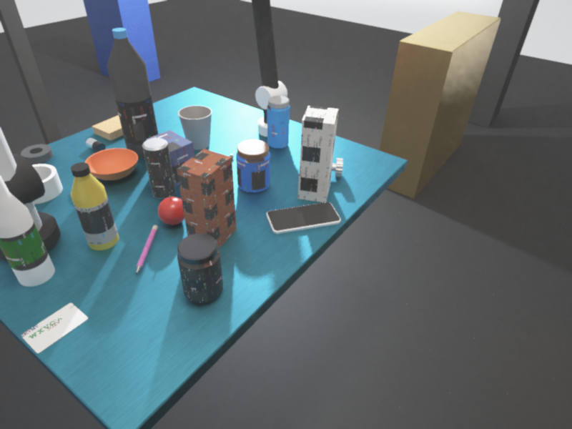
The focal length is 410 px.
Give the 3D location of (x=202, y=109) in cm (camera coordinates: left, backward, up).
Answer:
(23.0, -114.6, 29.1)

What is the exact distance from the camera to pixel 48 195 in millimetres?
939

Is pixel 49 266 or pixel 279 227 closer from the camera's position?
pixel 49 266

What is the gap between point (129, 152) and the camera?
1060 mm

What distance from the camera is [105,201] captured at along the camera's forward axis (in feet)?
2.55

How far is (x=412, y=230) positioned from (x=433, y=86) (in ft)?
2.20

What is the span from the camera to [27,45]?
180.0 centimetres

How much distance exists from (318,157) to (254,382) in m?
0.84

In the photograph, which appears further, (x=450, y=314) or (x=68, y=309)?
(x=450, y=314)

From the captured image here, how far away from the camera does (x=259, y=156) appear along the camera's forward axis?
3.044 ft

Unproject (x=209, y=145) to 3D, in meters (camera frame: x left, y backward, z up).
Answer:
(0.215, -1.162, 0.193)

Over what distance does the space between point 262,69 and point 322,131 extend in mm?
368

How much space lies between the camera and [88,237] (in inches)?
31.68

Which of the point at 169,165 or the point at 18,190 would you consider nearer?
the point at 18,190

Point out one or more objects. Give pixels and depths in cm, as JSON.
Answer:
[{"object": "jar", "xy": [200, 267], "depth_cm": 66.5}, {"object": "bottle", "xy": [131, 93], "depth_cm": 99.3}, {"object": "can", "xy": [159, 167], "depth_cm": 90.4}, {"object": "pen", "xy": [146, 249], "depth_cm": 81.2}]

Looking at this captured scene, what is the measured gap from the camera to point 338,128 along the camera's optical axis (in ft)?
9.34

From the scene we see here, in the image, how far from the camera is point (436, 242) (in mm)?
1935

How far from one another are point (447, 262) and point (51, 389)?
1.59m
